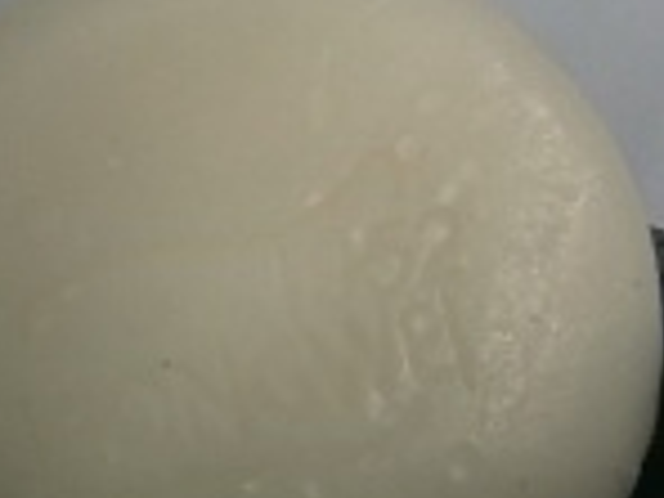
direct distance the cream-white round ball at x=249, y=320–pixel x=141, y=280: 0.008 m
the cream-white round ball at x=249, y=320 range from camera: 0.066 m
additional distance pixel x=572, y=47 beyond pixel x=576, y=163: 0.052 m
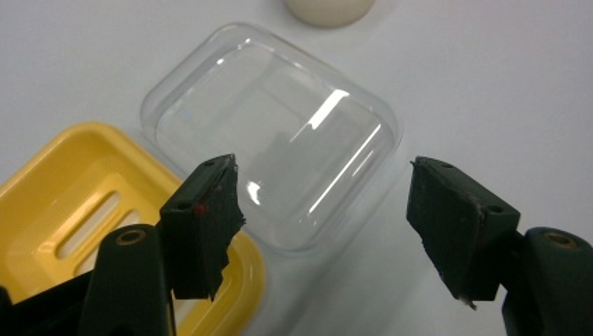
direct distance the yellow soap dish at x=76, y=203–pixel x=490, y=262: 0.189 m
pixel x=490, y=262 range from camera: 0.071 m
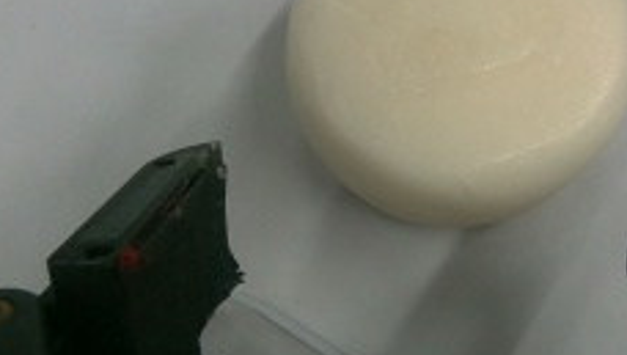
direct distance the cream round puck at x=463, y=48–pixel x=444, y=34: 0.004 m
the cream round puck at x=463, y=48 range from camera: 0.104 m
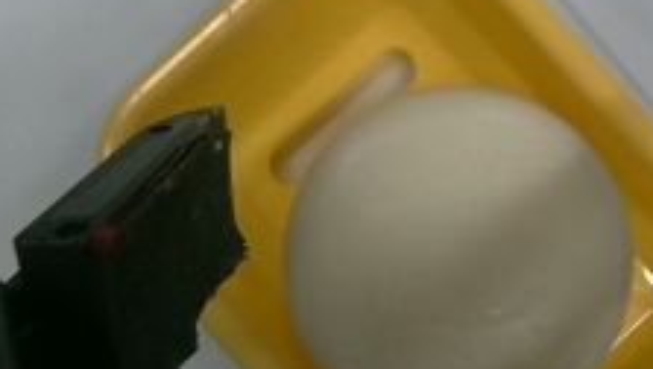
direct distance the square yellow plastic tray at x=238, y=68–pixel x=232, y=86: 0.006 m
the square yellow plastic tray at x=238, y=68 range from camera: 0.143 m
